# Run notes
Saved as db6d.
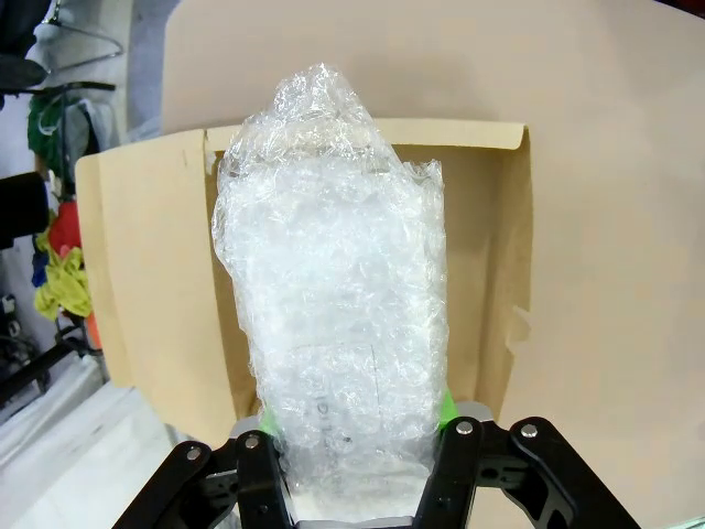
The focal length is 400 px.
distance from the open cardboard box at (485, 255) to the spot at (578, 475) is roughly 230 millimetres
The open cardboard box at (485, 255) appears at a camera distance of 296 millimetres.
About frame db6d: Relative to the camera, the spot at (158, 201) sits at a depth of 249 millimetres.
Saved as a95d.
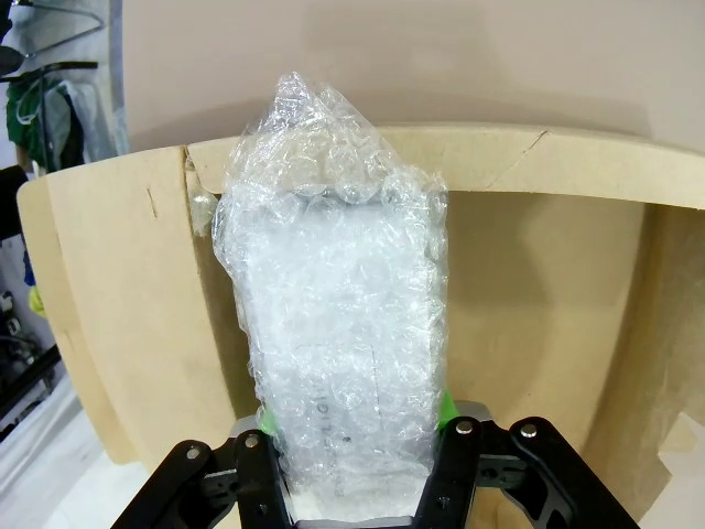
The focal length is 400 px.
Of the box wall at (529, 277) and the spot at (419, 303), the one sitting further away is the box wall at (529, 277).
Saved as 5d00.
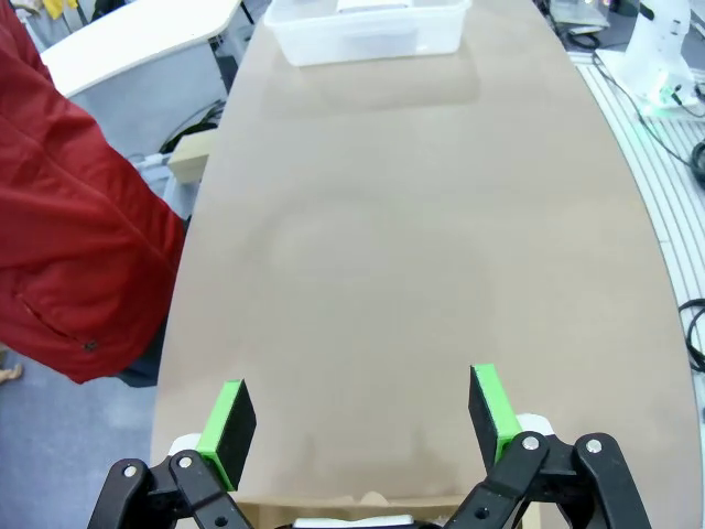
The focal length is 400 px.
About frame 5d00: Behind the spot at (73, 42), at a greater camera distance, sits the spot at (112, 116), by 1253 millimetres.
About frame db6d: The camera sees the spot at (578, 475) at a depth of 79 millimetres.
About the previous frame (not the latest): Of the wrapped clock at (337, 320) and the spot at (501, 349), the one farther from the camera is the spot at (501, 349).
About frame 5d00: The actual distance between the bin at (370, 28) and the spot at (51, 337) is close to 670 millimetres.
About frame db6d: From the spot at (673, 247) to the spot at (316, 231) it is 329 millimetres.
